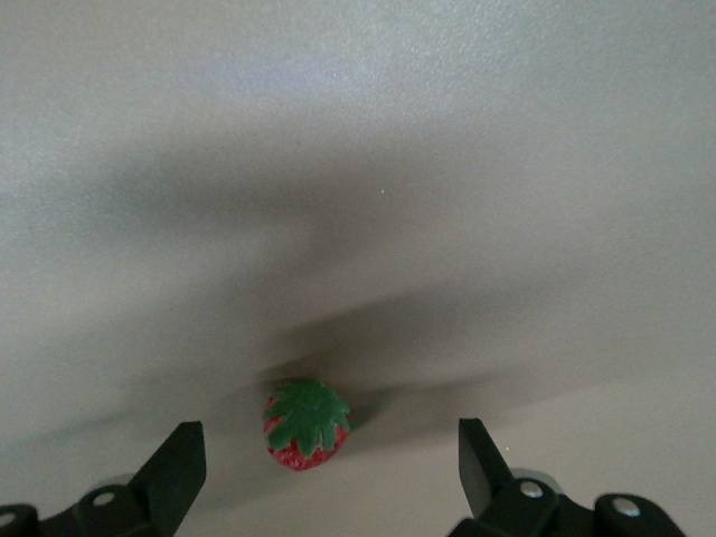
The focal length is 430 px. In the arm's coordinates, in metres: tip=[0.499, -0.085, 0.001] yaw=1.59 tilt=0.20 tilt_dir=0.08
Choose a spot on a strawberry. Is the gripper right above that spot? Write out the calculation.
Strawberry: at (307, 427)
Going straight down, the gripper lands at: (332, 427)
Offset right in the image: about -0.008 m
Offset up in the image: about 0.009 m
Image right, in the arm's axes = (cos(yaw), sin(yaw)) = (cos(1.59), sin(1.59)) = (-0.019, 1.000)
Image up, in the arm's axes = (-sin(yaw), cos(yaw)) = (-1.000, -0.019)
Move = offset right * image right + offset up * image up = -0.008 * (-0.019, 1.000) + 0.009 * (-1.000, -0.019) = (-0.009, -0.008) m
Goal = tip + move = (0.499, -0.085) + (-0.009, -0.008) = (0.490, -0.093) m
Distance to move = sqrt((-0.009)^2 + (-0.008)^2) = 0.012 m
Lined up (within 0.02 m)? 0.012 < 0.02, so yes
